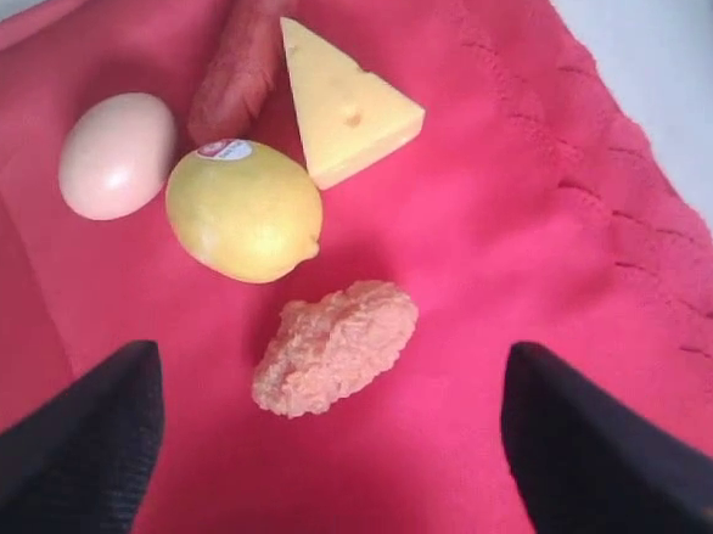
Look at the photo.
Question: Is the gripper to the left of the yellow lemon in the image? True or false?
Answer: false

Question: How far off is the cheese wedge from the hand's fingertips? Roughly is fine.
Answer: approximately 13 cm

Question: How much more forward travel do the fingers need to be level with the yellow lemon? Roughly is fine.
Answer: approximately 10 cm

